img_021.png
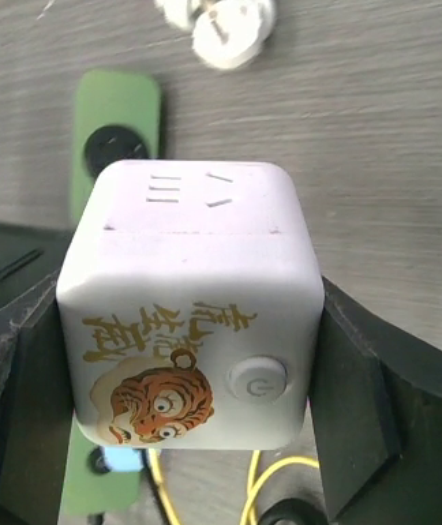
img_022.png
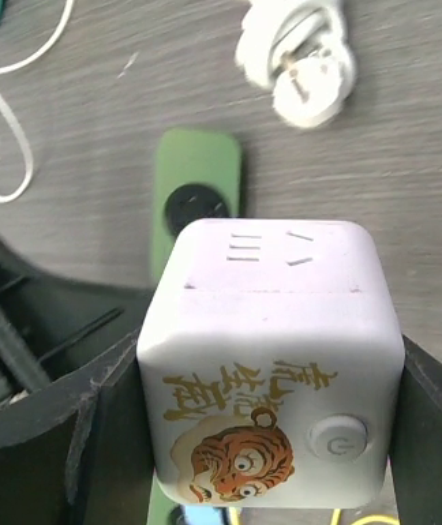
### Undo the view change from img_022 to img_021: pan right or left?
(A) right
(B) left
B

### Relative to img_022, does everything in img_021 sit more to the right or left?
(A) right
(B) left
B

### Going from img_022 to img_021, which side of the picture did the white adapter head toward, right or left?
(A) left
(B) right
A

